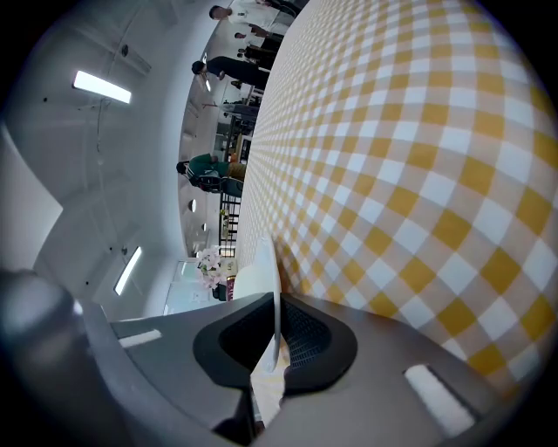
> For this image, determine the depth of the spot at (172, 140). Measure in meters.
It's roughly 2.299 meters from the lens.
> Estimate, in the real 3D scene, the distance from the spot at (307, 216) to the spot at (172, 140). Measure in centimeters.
I'd say 395.3 centimeters.
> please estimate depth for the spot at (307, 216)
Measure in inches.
It's about 4.8 inches away.
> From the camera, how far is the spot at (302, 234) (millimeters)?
The spot at (302, 234) sits about 127 millimeters away.
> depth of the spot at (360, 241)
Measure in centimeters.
Roughly 7.0 centimeters.
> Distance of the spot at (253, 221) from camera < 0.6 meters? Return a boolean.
True
